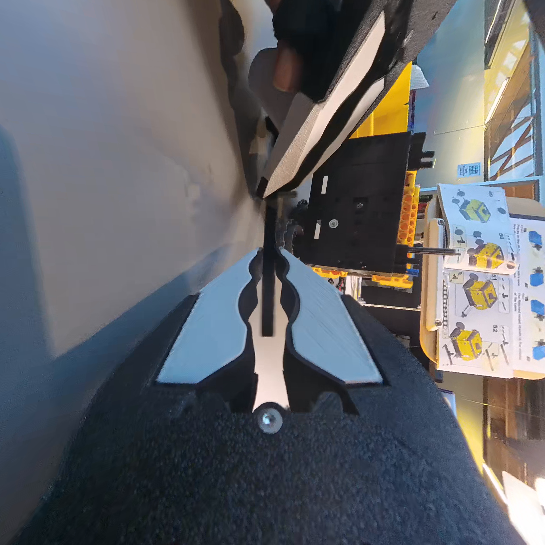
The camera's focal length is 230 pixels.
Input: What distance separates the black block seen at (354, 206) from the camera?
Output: Depth: 17.5 cm.
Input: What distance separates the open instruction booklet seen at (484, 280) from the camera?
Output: Depth: 42.4 cm.
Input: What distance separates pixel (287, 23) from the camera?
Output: Depth: 10.8 cm.
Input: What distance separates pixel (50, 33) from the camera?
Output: Depth: 7.0 cm.
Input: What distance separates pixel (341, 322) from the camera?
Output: Depth: 8.2 cm.
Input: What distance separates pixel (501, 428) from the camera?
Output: Depth: 354.0 cm.
